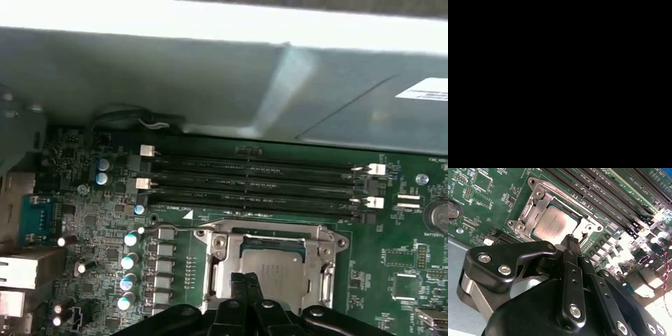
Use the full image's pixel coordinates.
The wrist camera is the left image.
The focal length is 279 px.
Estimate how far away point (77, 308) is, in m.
0.172
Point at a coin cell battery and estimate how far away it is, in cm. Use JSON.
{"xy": [440, 219], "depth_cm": 17.9}
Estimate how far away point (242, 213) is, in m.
0.185
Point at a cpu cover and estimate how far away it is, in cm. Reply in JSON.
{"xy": [325, 245], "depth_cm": 17.8}
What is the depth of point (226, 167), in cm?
18.6
